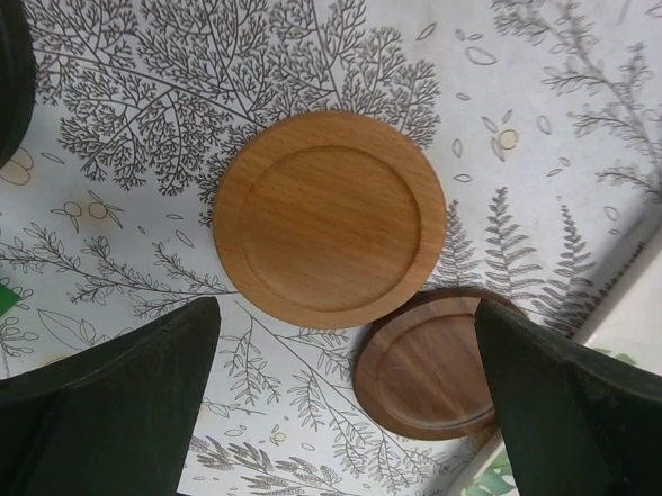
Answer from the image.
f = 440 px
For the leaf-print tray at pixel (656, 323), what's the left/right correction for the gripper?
Maybe 14.5 cm right.
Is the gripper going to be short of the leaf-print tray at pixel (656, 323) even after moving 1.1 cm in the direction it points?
Yes
